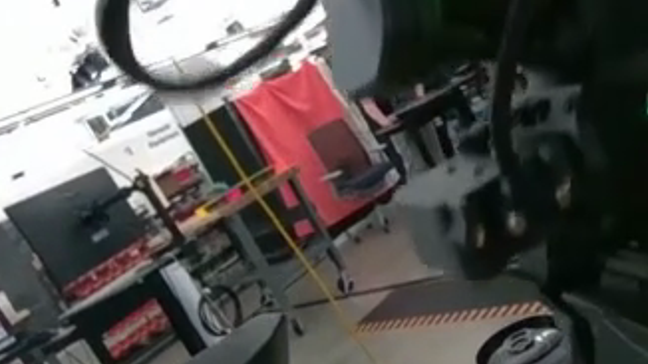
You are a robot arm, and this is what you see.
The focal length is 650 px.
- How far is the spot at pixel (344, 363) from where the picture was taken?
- 3368 millimeters.
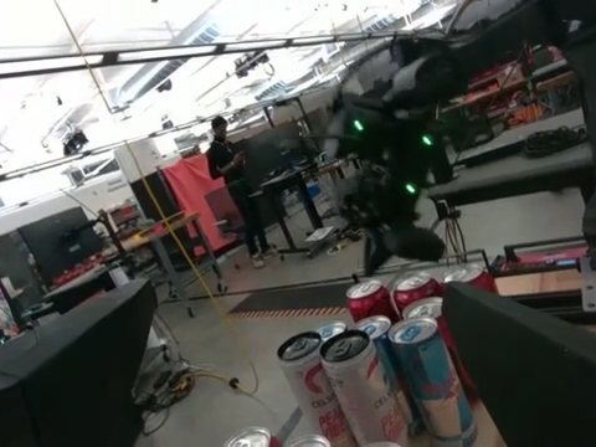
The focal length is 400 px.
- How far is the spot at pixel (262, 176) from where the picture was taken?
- 4618 millimeters.
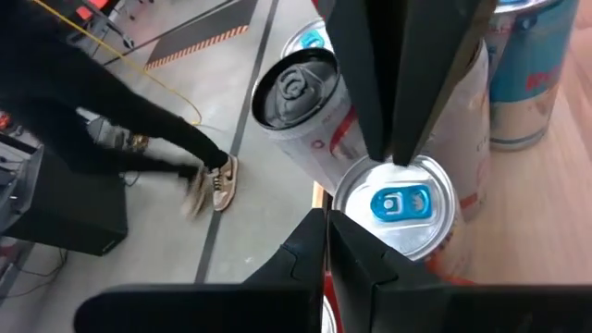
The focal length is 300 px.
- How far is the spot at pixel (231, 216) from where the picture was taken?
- 1577 millimeters.
